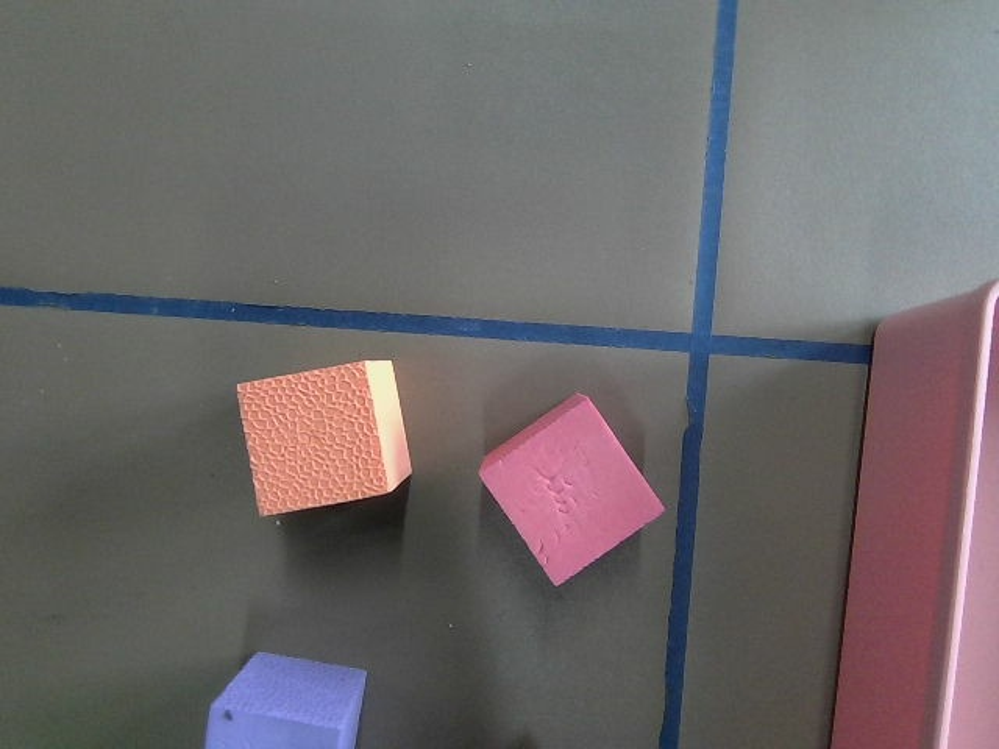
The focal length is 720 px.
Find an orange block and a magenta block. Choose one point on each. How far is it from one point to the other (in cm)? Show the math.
Orange block: at (323, 429), depth ≈ 31.9 cm
Magenta block: at (564, 479), depth ≈ 32.0 cm
Offset across the image ≈ 10.9 cm
Depth offset = 32.0 - 31.9 = 0.1 cm
Total distance = sqrt(offset across the image^2 + depth offset^2) = sqrt(10.9^2 + 0.1^2) = 10.9 cm
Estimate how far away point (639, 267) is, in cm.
37.4
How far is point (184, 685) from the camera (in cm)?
38.5
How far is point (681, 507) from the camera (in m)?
0.376
